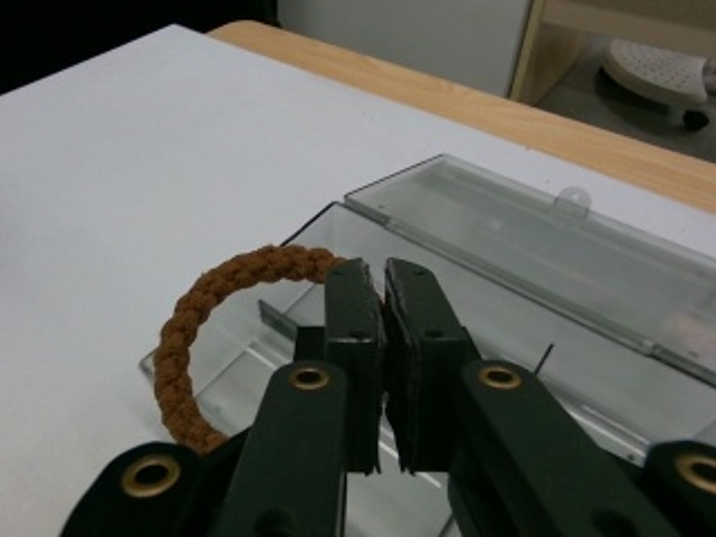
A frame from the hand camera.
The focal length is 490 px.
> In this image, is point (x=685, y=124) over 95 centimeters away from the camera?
Yes.
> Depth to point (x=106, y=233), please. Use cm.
Approximately 29.4 centimeters.
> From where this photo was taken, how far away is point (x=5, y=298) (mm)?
Depth: 256 millimeters.
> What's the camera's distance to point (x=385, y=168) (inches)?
It's about 13.4 inches away.
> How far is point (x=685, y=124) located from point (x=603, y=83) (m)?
Best guess: 0.328 meters.
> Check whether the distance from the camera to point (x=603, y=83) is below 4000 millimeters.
Yes.
